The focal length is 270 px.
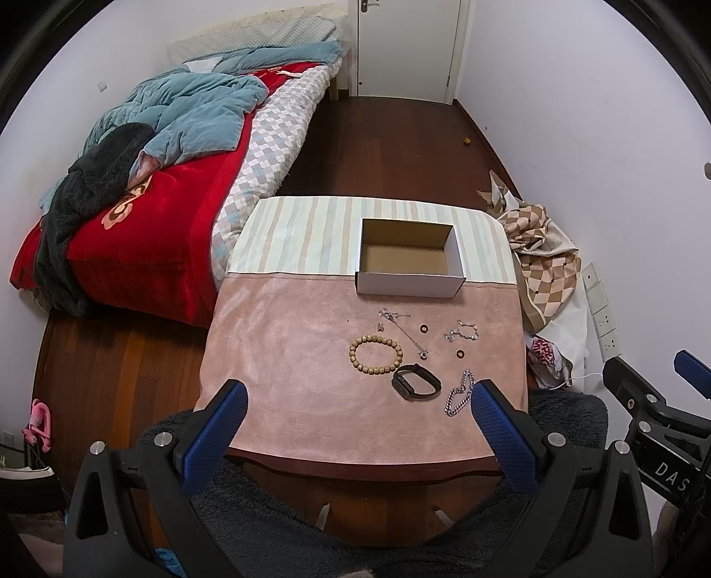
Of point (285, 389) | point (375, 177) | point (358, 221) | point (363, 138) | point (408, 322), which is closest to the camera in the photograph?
point (285, 389)

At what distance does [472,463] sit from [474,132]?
6.865 feet

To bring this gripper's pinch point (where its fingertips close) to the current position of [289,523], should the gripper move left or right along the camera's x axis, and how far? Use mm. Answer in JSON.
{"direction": "left", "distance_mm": 93}

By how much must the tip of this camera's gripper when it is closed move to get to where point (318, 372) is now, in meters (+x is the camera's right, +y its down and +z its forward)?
(-0.061, 0.076, 0.285)

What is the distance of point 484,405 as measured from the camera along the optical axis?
0.315 ft

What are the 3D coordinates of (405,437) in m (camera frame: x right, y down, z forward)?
(0.072, 0.203, 0.369)

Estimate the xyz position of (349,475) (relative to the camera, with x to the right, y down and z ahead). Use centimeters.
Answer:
(-1.3, 25.8, 34.7)

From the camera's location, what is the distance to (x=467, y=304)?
1.556 ft

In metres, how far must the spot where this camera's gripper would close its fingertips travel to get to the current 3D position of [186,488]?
0.094

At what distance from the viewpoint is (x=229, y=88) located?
73.0cm

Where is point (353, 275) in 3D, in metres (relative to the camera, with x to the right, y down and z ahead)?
(-0.009, -0.048, 0.500)

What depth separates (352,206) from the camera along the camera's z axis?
23.07 inches

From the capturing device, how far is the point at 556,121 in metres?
0.747

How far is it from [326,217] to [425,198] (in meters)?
0.859

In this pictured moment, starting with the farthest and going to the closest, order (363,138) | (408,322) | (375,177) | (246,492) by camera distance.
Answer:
(363,138) → (375,177) → (408,322) → (246,492)

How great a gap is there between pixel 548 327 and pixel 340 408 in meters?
0.756

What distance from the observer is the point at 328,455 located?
35.5 cm

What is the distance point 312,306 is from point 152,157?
738 millimetres

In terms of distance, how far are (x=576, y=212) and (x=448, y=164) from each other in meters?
0.859

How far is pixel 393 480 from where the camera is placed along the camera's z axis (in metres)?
0.352

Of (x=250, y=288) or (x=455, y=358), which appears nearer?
(x=455, y=358)

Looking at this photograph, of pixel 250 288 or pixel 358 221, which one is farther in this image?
pixel 358 221

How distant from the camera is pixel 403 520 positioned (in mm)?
638

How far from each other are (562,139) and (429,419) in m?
1.204

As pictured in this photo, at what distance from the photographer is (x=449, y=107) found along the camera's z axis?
1879 millimetres

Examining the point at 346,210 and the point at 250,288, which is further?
the point at 346,210

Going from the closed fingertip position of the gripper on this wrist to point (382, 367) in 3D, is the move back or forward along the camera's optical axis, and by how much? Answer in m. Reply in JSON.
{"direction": "forward", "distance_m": 0.286}
